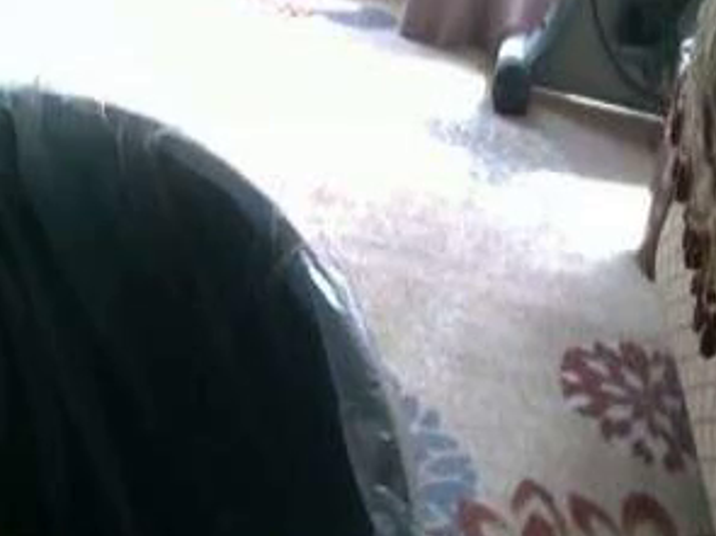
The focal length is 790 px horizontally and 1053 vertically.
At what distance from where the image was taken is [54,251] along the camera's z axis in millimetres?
221

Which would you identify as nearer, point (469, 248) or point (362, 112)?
point (469, 248)

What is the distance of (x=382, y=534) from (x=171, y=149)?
100 millimetres

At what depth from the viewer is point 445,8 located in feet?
6.802

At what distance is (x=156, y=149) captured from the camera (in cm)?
22.2

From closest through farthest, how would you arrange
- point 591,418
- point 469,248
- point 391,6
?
point 591,418
point 469,248
point 391,6

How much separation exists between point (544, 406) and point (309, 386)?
2.420 ft

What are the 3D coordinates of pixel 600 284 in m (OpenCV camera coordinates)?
(0.352, 0.019, 1.151)

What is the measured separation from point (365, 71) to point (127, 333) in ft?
5.367

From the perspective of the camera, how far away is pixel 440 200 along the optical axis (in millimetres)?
1305

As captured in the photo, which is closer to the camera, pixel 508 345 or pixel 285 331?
pixel 285 331

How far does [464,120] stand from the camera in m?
1.645

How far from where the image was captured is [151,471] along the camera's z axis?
228 millimetres

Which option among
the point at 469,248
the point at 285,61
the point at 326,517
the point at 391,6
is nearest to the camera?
the point at 326,517

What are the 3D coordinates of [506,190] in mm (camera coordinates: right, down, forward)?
(256, -100, 1377)

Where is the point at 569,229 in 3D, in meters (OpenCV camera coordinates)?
(0.343, -0.047, 1.290)

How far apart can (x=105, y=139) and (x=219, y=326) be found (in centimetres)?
5.0

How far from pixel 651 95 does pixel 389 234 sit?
0.879 metres

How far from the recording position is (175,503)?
0.747ft

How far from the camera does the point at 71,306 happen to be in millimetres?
223

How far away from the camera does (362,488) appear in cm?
19.4

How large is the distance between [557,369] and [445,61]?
1099mm

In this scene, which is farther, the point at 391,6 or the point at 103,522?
the point at 391,6
